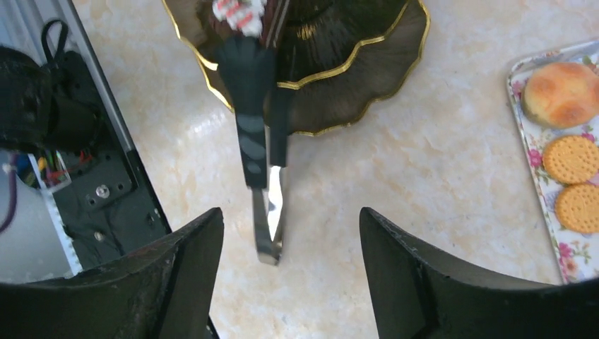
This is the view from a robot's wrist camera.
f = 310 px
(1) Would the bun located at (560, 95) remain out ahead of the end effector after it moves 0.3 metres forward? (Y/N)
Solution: N
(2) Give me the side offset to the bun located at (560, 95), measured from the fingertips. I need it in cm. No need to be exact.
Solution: right by 25 centimetres
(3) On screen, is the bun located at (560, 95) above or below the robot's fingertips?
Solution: above
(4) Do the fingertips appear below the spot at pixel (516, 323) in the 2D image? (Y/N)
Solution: N
